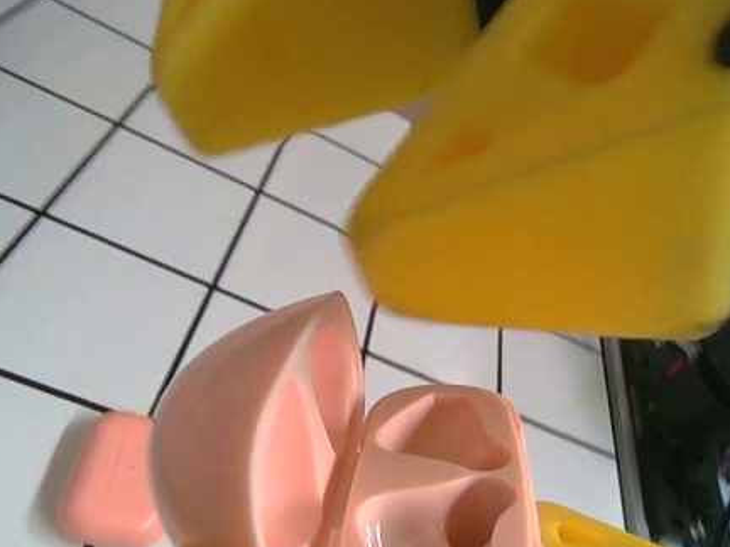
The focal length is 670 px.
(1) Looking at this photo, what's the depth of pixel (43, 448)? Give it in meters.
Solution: Around 0.305 meters.
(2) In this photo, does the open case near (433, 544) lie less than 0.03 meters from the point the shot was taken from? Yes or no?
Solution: No
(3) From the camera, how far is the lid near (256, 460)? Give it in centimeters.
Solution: The lid near (256, 460) sits about 5.7 centimeters away.
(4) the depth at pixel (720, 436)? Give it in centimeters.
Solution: Approximately 45.2 centimeters.
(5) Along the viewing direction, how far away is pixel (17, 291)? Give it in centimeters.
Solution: I'd estimate 35.0 centimeters.
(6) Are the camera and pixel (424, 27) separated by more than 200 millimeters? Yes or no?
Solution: No
